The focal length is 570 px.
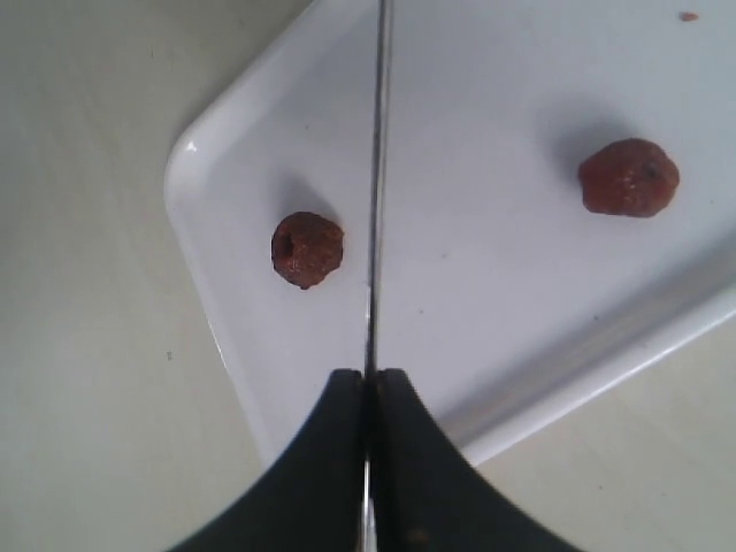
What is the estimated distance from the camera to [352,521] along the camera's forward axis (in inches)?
2.62

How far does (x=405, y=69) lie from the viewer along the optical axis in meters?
0.234

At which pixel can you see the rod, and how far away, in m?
[377,171], 0.232 m

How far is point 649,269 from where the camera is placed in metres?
0.176

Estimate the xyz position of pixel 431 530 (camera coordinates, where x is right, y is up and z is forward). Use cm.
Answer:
(0.7, -3.1, 6.4)

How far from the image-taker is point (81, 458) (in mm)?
294

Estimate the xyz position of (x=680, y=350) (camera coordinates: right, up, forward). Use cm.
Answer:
(9.3, -2.8, 16.9)

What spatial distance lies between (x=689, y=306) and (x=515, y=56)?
0.106m

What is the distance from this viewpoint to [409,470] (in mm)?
79

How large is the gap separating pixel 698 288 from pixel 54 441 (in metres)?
0.313

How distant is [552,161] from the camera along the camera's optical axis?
0.197m

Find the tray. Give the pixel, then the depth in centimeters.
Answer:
(229, 229), 26.9 centimeters

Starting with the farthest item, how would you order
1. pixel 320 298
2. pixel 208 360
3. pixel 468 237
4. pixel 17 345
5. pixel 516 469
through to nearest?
pixel 17 345 > pixel 208 360 > pixel 320 298 > pixel 468 237 > pixel 516 469

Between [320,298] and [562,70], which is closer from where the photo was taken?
[562,70]

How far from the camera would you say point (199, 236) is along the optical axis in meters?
0.278

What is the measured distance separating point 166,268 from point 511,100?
0.603 ft

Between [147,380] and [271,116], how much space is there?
142mm

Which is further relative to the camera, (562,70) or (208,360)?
(208,360)

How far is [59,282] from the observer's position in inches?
12.99
